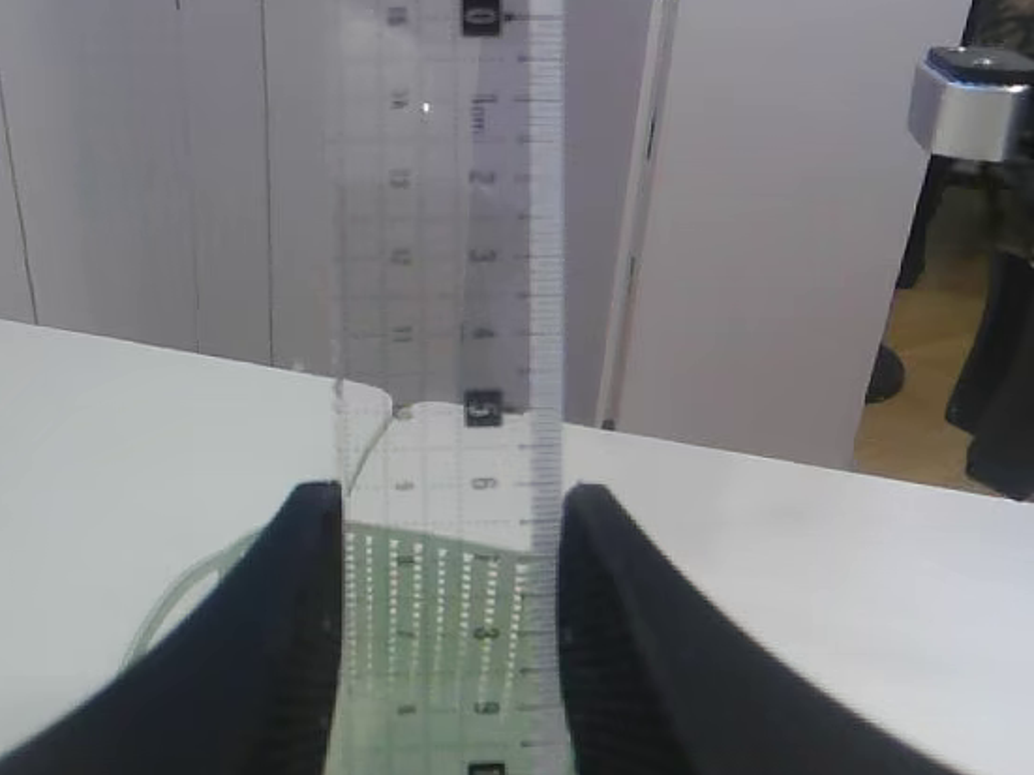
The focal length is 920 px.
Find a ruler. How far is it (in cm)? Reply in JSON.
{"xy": [443, 115], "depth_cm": 11.5}
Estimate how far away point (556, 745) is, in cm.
12.4
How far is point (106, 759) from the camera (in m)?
0.064
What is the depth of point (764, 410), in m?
1.660
